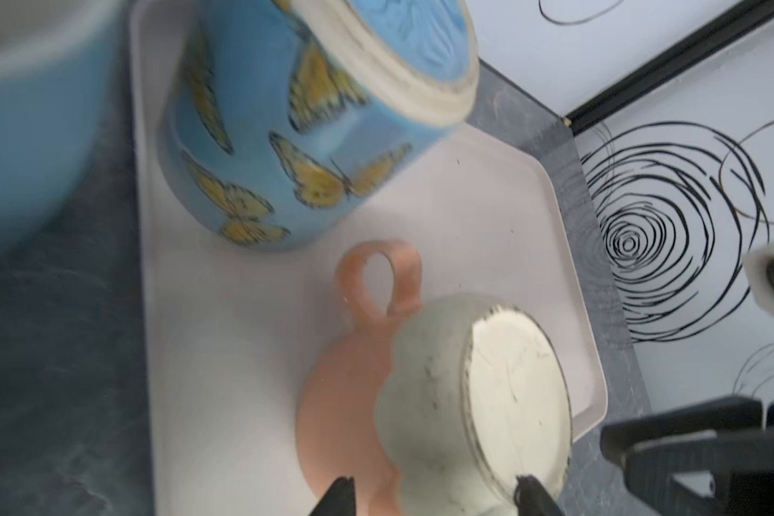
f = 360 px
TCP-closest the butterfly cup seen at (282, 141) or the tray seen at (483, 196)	the butterfly cup
